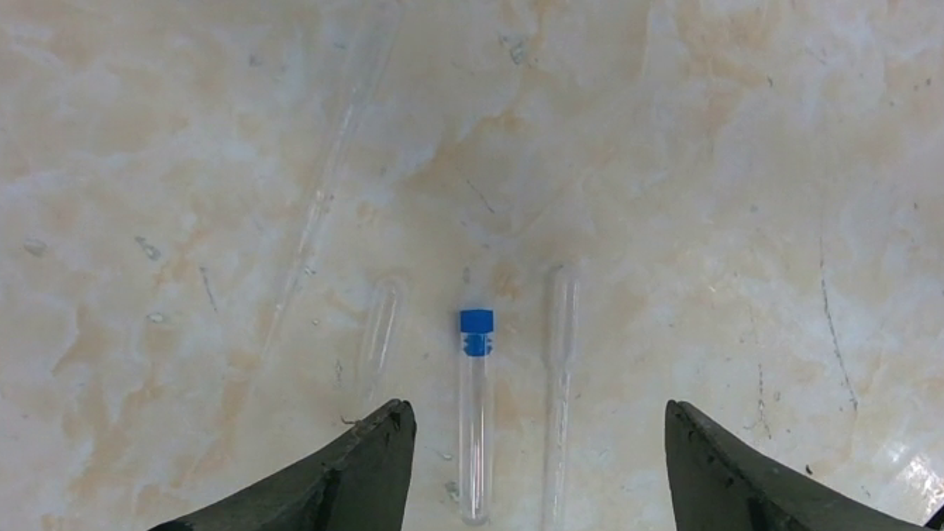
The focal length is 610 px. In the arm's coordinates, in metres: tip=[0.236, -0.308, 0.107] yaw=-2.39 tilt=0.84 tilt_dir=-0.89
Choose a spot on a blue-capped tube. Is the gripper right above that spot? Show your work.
Blue-capped tube: pixel (476, 416)
Going straight down, the gripper lands at: (520, 380)
Gap right in the image ≈ -0.017 m
Gap up in the image ≈ -0.014 m
Image right, in the arm's axes = (cos(yaw), sin(yaw)) = (cos(-2.39), sin(-2.39)) = (-0.731, -0.683)
Image up, in the arm's axes = (-sin(yaw), cos(yaw)) = (0.683, -0.731)
Move = gap right · image right + gap up · image up = -0.017 · (-0.731, -0.683) + (-0.014) · (0.683, -0.731) = (0.003, 0.022) m
Target = tip + move = (0.236, -0.308) + (0.003, 0.022) = (0.239, -0.286) m
Distance to move = √(0.003² + 0.022²) = 0.022 m
Lined up (within 0.02 m)? 0.022 ≥ 0.02, so no
